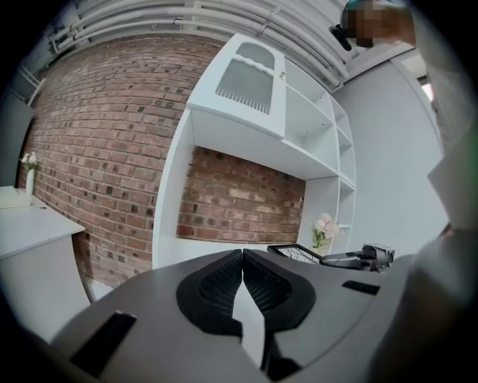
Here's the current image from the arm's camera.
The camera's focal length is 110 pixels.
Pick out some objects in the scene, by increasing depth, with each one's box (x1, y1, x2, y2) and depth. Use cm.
- black picture frame: [267, 243, 320, 263]; 26.0 cm
- white cabinet: [153, 34, 356, 267]; 29.7 cm
- white flower vase: [311, 244, 330, 257]; 46.5 cm

